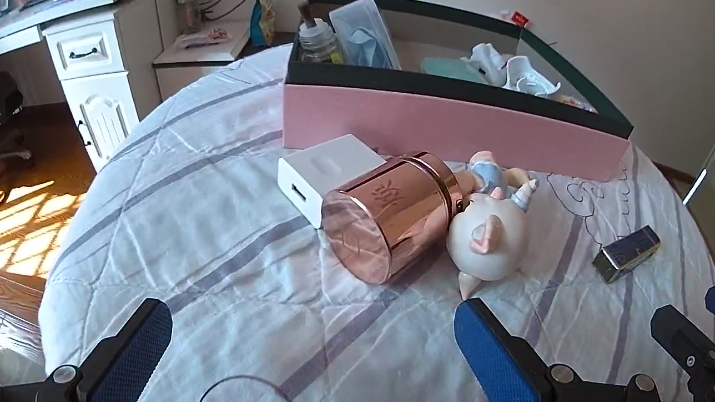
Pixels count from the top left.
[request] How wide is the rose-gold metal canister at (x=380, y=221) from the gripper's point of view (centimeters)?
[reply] roughly 4.2cm
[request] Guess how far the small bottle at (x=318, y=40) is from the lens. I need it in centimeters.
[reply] That's 20.9cm.
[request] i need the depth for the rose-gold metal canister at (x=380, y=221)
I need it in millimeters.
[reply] Roughly 131mm.
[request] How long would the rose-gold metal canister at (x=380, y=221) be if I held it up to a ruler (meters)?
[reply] 0.065m, roughly.
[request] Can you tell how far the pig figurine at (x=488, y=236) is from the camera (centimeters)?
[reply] About 12.3cm.
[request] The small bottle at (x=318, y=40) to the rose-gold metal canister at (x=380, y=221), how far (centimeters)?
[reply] Somewhere around 14.1cm.
